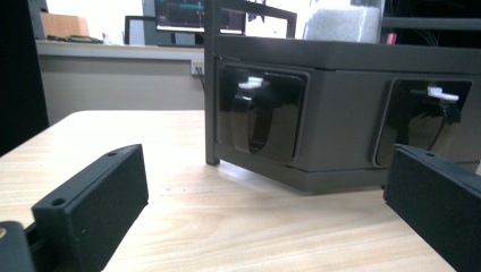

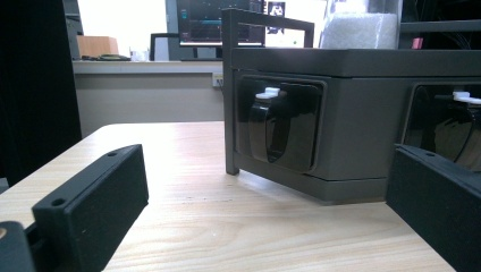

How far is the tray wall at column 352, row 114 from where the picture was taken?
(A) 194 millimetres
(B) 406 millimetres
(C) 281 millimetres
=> (A)
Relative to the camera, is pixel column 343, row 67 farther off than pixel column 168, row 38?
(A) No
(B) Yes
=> (A)
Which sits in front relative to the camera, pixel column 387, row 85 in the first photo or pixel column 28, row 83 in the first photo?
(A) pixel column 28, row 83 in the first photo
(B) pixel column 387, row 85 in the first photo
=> (B)
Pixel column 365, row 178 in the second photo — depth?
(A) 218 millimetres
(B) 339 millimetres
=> (A)
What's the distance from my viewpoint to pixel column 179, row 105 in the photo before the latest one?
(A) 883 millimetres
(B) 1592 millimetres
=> (B)
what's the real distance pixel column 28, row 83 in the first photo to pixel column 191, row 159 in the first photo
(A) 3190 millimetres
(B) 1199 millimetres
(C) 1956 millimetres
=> (B)
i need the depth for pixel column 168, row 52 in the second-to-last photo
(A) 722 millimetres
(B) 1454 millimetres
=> (B)
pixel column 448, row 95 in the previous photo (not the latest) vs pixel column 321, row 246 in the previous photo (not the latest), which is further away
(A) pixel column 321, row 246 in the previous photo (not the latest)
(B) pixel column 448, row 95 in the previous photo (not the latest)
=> (B)
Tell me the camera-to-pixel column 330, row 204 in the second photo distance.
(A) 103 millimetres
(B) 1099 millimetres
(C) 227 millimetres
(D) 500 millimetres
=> (C)
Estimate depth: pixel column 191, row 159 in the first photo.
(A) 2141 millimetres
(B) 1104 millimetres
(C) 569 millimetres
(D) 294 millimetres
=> (D)
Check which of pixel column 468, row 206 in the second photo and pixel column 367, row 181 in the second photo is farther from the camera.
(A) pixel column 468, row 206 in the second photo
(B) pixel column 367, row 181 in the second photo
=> (B)
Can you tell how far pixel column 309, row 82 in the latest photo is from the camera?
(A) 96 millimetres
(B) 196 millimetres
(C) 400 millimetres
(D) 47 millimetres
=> (B)
